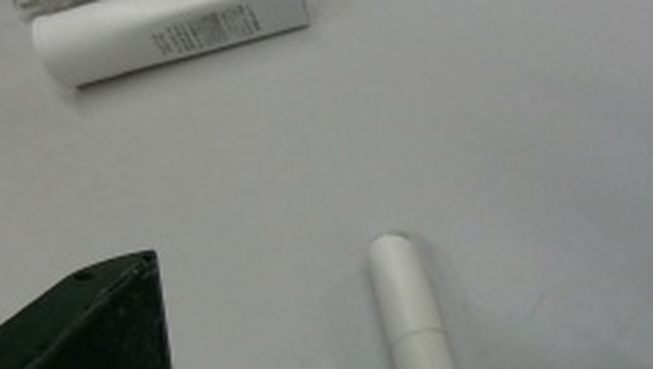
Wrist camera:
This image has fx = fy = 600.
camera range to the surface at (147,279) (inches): 3.4
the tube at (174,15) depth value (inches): 8.2
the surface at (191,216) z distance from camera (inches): 7.0
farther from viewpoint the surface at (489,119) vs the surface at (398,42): surface at (398,42)
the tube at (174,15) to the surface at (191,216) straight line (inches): 2.8
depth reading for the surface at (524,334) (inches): 5.1
